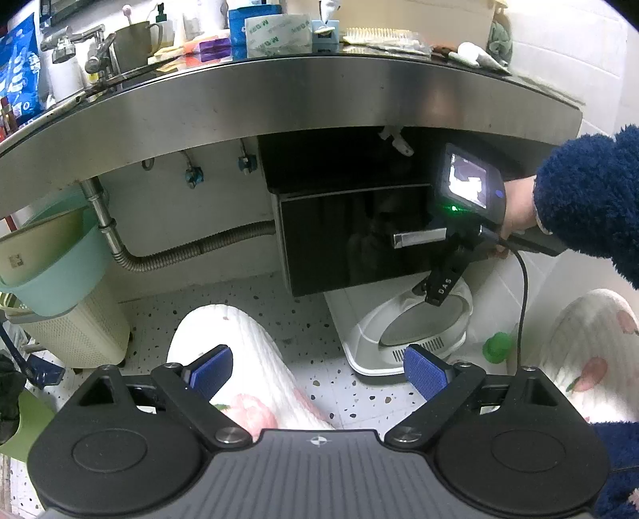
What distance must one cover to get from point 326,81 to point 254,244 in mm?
809

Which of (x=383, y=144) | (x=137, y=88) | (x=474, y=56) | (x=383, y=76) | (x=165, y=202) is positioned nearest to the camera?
(x=137, y=88)

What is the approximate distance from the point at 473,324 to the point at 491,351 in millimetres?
124

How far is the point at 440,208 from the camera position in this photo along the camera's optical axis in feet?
0.881

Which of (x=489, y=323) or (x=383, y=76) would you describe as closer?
(x=383, y=76)

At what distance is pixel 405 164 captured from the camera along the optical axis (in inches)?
16.77

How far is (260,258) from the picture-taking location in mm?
1038

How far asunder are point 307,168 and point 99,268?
1.728 ft

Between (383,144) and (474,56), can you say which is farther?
(383,144)

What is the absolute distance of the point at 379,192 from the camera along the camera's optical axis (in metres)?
0.397

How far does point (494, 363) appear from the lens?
62.1 cm

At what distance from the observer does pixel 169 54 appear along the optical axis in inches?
16.93

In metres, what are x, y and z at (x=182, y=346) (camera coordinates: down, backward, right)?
(0.082, -0.311, -0.158)

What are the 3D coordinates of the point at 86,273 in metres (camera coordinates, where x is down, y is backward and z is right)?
(-0.004, -0.517, -0.522)

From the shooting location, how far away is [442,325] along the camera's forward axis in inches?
29.08

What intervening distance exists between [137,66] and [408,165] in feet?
1.987

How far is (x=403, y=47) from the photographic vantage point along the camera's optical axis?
28.7 centimetres

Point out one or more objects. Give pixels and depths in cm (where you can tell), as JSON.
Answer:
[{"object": "white round appliance", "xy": [399, 331], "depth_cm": 68.9}, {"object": "silver bar handle", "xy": [418, 239]}, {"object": "faucet", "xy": [64, 52]}, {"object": "corrugated drain pipe", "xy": [191, 251], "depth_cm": 67.2}, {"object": "teal basin", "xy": [73, 275], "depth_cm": 48.6}, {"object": "cream basket", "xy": [76, 331], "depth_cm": 59.3}]
